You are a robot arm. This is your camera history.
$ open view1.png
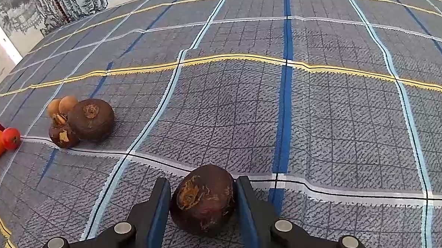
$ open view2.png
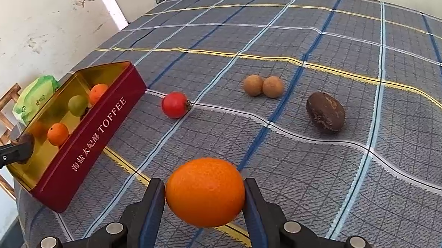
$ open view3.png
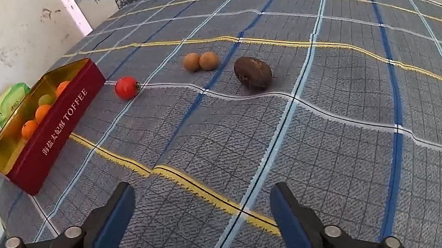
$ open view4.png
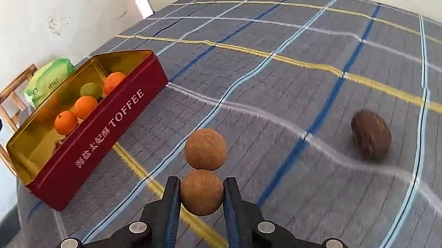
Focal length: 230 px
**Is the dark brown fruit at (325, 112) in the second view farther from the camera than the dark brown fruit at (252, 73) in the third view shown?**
No

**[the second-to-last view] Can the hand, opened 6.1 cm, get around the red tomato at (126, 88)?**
Yes

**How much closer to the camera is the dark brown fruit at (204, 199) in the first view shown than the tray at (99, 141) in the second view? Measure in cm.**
17.6 cm

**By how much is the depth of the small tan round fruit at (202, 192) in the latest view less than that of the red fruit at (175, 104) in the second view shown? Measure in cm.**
15.6 cm

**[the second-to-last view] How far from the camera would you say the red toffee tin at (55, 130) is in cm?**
27.5 cm

